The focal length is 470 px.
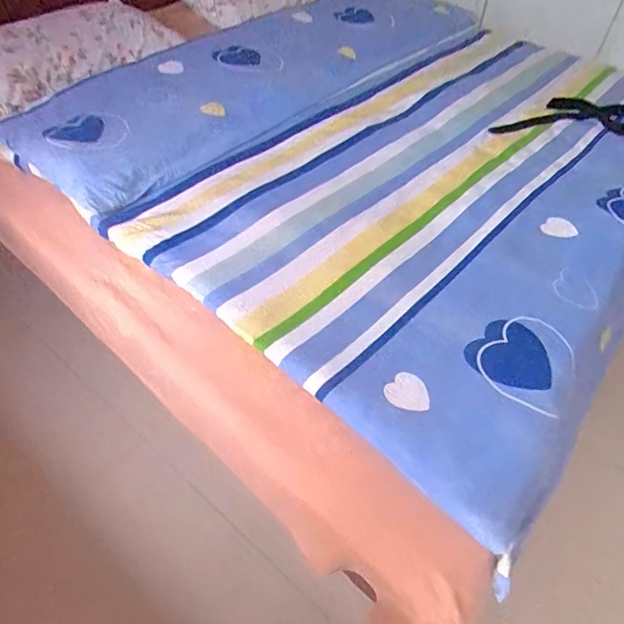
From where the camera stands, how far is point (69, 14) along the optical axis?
1.523 meters

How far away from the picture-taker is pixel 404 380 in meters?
0.768

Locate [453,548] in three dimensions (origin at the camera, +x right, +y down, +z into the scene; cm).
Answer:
(21.7, 36.2, 70.1)

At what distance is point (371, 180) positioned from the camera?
118.5 cm

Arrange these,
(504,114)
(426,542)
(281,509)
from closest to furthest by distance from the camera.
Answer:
(426,542) < (281,509) < (504,114)

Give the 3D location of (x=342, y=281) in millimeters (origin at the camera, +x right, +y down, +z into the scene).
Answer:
(61, -60, 934)

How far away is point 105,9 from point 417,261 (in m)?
1.397

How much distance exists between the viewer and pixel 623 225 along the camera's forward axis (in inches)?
42.76

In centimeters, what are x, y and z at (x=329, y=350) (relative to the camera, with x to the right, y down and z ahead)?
(3.1, 6.7, 80.8)

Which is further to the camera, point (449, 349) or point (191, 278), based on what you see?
point (191, 278)

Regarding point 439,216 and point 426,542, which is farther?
point 439,216

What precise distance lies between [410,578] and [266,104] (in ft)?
4.054

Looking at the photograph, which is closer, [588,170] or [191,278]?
[191,278]

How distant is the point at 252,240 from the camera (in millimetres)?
1005

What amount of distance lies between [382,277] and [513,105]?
97.7 centimetres

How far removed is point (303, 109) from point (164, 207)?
59.3 centimetres

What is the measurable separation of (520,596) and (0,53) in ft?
7.696

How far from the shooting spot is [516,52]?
1.840 meters

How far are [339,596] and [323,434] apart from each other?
0.564 m

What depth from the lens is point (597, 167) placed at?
1258 mm

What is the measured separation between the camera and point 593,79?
64.61 inches

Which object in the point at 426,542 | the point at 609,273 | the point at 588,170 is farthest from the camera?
the point at 588,170

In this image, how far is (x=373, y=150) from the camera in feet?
4.247
